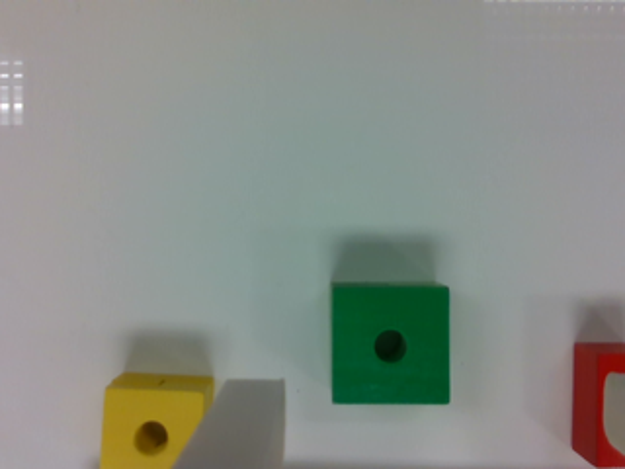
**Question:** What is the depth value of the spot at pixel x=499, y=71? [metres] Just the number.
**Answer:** 0.328

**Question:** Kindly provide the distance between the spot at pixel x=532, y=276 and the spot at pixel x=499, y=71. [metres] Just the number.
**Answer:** 0.113

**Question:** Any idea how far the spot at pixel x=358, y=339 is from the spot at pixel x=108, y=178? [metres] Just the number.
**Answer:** 0.159

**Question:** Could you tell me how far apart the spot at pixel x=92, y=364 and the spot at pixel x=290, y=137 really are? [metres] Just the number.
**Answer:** 0.163

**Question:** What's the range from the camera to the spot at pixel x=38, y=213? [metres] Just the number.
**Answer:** 0.326

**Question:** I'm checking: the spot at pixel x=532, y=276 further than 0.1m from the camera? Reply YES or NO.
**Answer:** YES

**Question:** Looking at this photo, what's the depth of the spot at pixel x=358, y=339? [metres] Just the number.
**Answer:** 0.302

